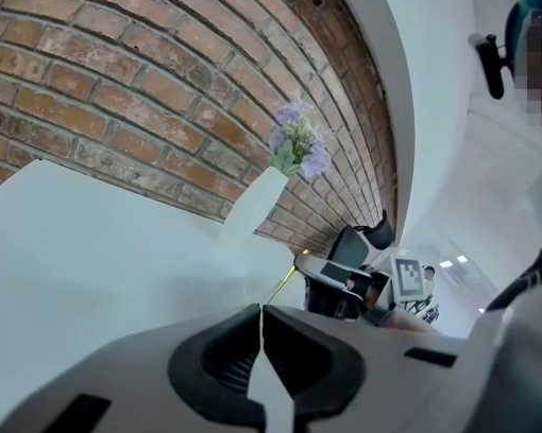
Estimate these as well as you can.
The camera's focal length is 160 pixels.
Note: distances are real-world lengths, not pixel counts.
d(the point at 344,110, the point at 150,215) - 609 millimetres
camera range to the point at 185,258 - 264 millimetres
the point at 229,144 distance from lens - 348 millimetres
camera depth of the point at 344,110 - 443 millimetres
distance between the point at 185,258 and the point at 229,144 - 264 millimetres
